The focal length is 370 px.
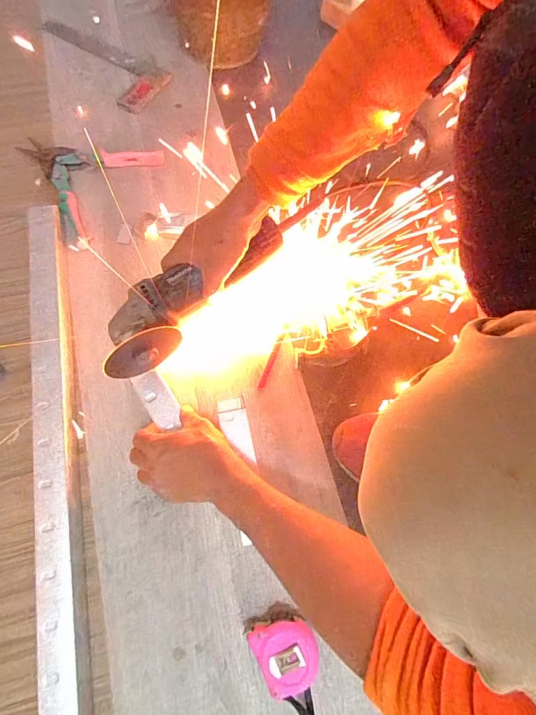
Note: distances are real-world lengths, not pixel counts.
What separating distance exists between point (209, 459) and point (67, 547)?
19.4 cm

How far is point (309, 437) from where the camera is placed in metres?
0.511

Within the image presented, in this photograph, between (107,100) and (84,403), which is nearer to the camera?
(84,403)

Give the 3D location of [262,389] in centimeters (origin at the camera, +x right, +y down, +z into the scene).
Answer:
(-1.1, 4.3, 51.9)

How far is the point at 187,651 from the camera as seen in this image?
41.9 cm

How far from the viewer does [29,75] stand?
64.2 cm

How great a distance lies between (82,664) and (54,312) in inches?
16.43

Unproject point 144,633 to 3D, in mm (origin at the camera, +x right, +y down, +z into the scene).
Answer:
(-143, 314, 420)

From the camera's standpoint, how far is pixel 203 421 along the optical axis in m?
0.432

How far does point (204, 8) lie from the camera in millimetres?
594

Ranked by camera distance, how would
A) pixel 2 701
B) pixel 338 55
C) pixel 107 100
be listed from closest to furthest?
pixel 338 55 → pixel 2 701 → pixel 107 100

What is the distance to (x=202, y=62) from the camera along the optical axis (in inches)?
27.29

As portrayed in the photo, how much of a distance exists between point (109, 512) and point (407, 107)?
542 millimetres

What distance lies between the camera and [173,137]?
0.645 meters

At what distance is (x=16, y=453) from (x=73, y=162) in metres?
0.466

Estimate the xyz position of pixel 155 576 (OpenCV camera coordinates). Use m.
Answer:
(-0.136, 0.260, 0.437)

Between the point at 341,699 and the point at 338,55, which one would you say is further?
the point at 341,699

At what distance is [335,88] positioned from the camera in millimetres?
321

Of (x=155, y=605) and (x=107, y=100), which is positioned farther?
(x=107, y=100)

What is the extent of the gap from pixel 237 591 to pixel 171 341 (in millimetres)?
307

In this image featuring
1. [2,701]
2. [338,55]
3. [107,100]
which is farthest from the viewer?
[107,100]

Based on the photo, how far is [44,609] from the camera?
1.257 feet

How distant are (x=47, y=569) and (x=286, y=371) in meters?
0.365
